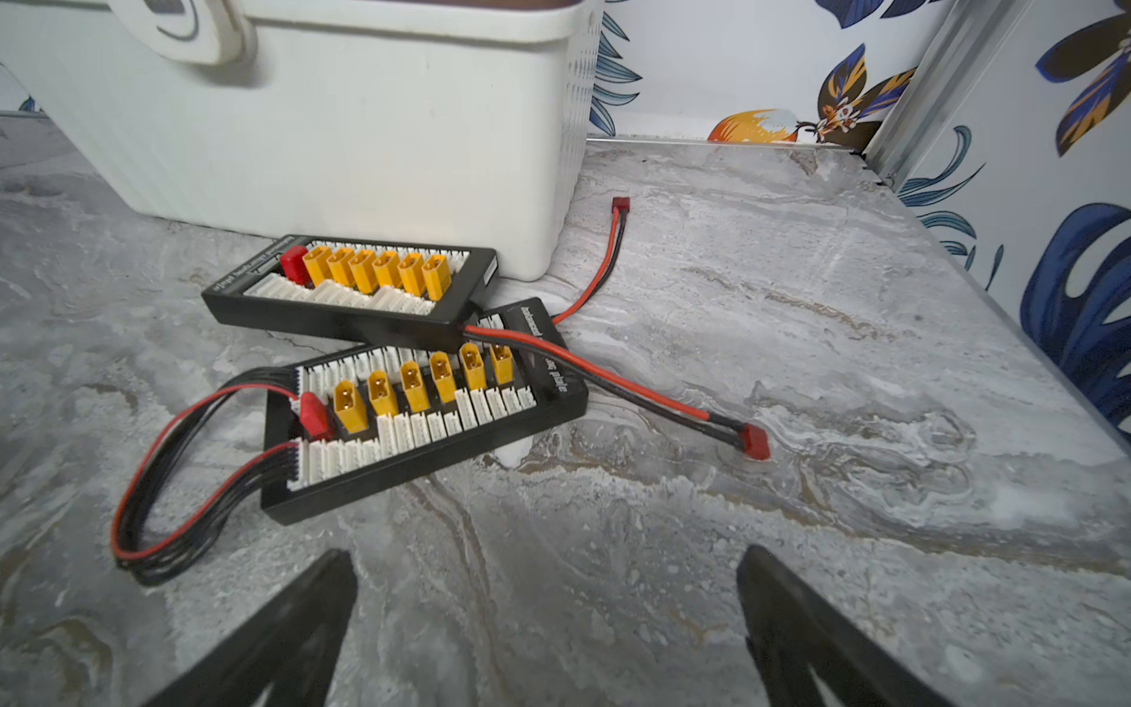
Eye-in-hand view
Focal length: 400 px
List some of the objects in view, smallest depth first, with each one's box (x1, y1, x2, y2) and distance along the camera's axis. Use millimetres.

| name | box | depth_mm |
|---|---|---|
| black parallel charging board | [261, 299, 588, 524] | 174 |
| white plastic basket | [0, 0, 601, 279] | 178 |
| black parallel charging board | [202, 235, 497, 350] | 200 |

